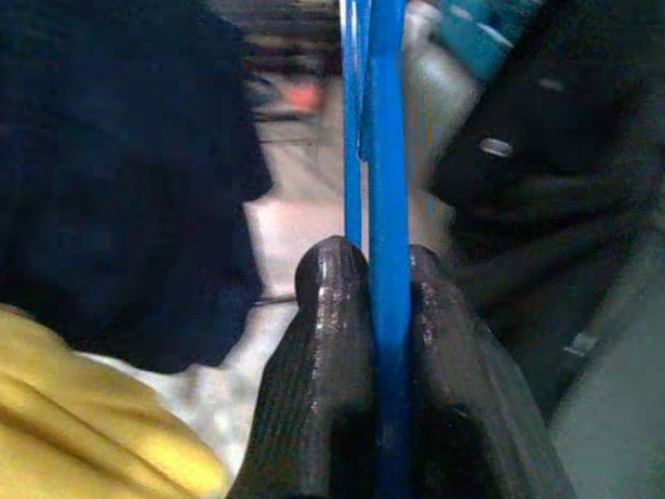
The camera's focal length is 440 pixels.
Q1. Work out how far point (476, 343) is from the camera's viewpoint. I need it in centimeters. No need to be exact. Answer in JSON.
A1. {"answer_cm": 6}

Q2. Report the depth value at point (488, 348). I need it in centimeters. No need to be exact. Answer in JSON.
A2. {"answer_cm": 6}

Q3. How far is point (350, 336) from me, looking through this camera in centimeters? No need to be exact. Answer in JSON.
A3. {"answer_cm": 6}

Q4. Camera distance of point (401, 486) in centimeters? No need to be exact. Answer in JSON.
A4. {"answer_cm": 6}

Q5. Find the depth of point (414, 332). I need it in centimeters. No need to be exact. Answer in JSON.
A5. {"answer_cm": 7}

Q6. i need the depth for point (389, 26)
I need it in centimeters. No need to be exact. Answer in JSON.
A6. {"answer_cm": 8}

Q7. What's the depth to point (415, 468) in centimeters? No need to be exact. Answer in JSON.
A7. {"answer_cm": 6}

